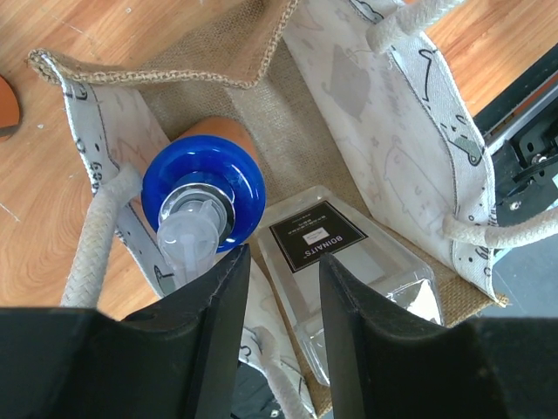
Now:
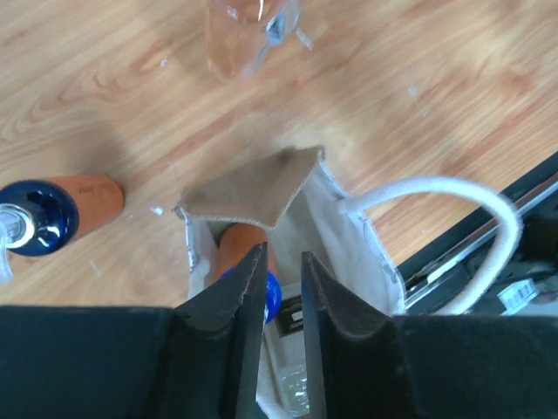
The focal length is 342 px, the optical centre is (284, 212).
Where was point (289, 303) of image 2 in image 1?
[296, 221]
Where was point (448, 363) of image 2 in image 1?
on the gripper
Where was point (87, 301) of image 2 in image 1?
[12, 258]
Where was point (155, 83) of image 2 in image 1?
out of view
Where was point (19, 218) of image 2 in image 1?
out of view
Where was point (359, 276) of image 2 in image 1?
[395, 169]
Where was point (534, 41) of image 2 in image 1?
out of view
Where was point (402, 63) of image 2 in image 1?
out of view
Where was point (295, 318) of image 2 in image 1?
[310, 240]
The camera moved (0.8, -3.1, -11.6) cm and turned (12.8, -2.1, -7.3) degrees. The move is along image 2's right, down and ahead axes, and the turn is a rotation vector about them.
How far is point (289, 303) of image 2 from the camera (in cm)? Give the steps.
Match in image 1: (296, 221)
Lens distortion: small
Without the rotation = (296, 221) rotated by (-12.8, 2.1, 7.3) degrees = (303, 301)
Shift in x = 303 − 289 = 14 px
Pixels from centre = 303 − 284 = 19 px
Depth = (focal length × move right − pixels from centre × move ahead) ÷ shift = (342 × 0.8 − 19 × (-11.6)) ÷ 14 = (273.6 − (-220.4)) ÷ 14 = 494 ÷ 14 = 35.3 cm
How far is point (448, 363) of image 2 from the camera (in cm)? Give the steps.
Match in image 1: it moves with the camera, so can't triangulate
Estimated depth ≈ 3.1 cm
